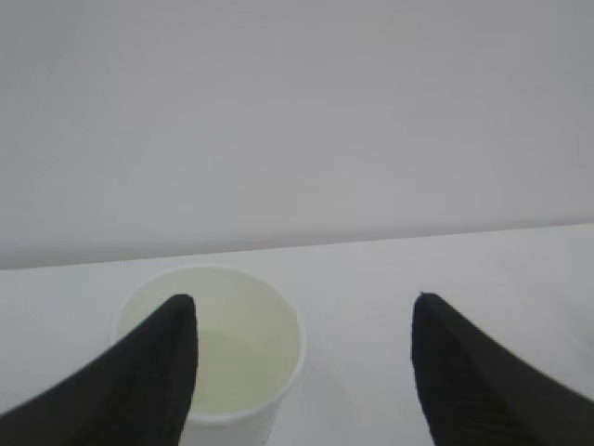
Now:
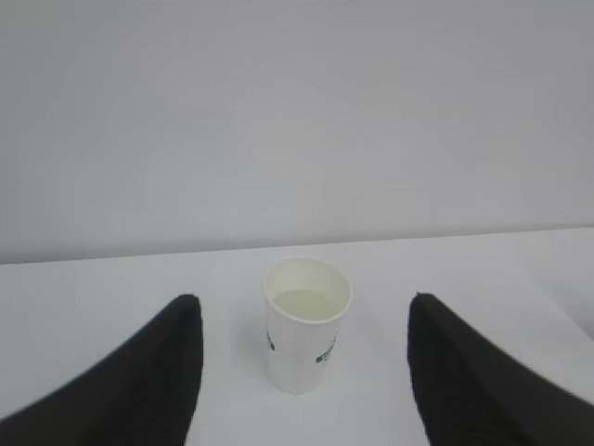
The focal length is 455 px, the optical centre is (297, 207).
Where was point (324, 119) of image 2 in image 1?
[240, 58]
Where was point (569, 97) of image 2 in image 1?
[554, 56]
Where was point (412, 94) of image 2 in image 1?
[368, 30]
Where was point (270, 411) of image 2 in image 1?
out of view
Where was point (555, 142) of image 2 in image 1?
[533, 118]
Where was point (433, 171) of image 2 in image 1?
[390, 150]
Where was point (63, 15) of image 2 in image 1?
out of view
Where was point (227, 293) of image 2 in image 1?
[75, 339]
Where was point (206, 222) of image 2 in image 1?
[49, 222]
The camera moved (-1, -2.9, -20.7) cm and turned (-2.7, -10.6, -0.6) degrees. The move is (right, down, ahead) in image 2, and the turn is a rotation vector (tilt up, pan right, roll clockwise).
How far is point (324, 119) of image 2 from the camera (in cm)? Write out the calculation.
In image 1: (240, 58)
Lens distortion: small
Corrected for the turn = (240, 58) rotated by (2.7, 10.6, 0.6) degrees = (326, 35)
Parallax in y = 35 - 119 = -84 px
Pixels from centre = 35 - 207 = -172 px
Depth = (focal length * move down - pixels from centre * move ahead) / parallax = (455 * (-2.9) - (-172) * (-20.7)) / (-84) = (-1319.5 - 3560.4) / (-84) = -4879.9 / (-84) = 58.1 cm
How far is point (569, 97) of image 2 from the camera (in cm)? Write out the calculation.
In image 1: (554, 56)
Lens distortion: small
Corrected for the turn = (554, 56) rotated by (2.7, 10.6, 0.6) degrees = (688, 12)
Parallax in x = 688 - 569 = 119 px
Pixels from centre = 688 - 297 = 391 px
Depth = (focal length * move right - pixels from centre * move ahead) / parallax = (455 * (-1) - 391 * (-20.7)) / 119 = (-455 - (-8093.7)) / 119 = 7638.7 / 119 = 64.2 cm
